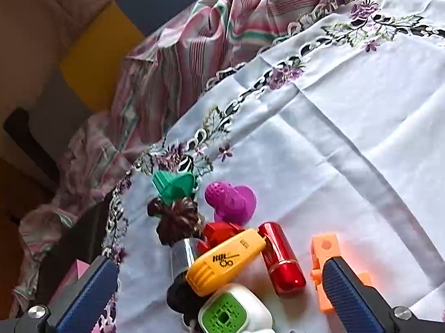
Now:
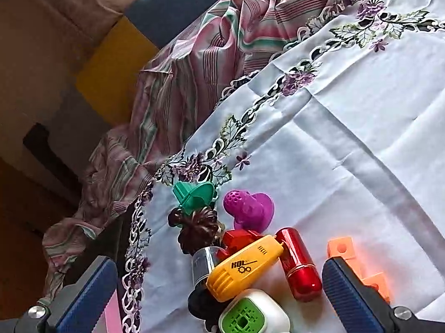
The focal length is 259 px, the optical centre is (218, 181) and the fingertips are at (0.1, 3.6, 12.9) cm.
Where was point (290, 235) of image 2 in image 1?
[273, 230]
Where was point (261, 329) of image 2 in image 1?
[243, 325]
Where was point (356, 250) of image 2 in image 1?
[341, 248]
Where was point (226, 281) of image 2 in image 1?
[207, 275]
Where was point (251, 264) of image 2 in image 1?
[233, 258]
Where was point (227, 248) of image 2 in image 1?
[207, 241]
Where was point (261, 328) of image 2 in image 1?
[243, 324]
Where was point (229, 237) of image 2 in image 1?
[211, 229]
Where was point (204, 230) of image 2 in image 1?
[184, 221]
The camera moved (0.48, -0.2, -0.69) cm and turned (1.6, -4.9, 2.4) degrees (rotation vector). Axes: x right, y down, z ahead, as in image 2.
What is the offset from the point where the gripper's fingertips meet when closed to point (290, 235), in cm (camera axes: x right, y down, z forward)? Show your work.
Match in image 1: (273, 230)
Lens distortion: small
Corrected for the turn = (273, 230) rotated by (-1.6, 4.9, -2.4) degrees = (299, 236)
Shift in x = 299 - 290 = 9 px, too small to triangulate
Estimated depth ≈ 22.1 cm
Right of the camera ≈ 6.4 cm
Down from the camera ≈ 4.8 cm
Offset = (right, down, depth) - fingertips = (6.4, 4.8, 22.1) - (0.1, 3.6, 12.9) = (6.3, 1.2, 9.2) cm
Between the fingers? no
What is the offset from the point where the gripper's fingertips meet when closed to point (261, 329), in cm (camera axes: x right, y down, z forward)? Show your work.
Match in image 1: (243, 325)
Lens distortion: too large to triangulate
Estimated depth ≈ 16.6 cm
Right of the camera ≈ 3.1 cm
Down from the camera ≈ 10.8 cm
Offset = (right, down, depth) - fingertips = (3.1, 10.8, 16.6) - (0.1, 3.6, 12.9) = (3.0, 7.2, 3.7) cm
Between the fingers? no
